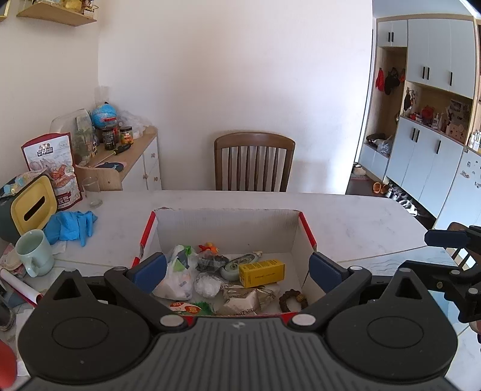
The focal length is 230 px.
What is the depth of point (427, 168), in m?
1.70
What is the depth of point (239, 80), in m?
1.09
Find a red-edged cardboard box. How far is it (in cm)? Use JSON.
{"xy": [225, 224], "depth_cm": 42.1}
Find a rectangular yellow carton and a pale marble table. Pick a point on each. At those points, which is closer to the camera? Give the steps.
Rectangular yellow carton: pixel (261, 273), depth ≈ 34.6 cm
Pale marble table: pixel (361, 217), depth ≈ 60.2 cm
Comparison: 34.6 < 60.2
Answer: rectangular yellow carton
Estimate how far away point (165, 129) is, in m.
1.18
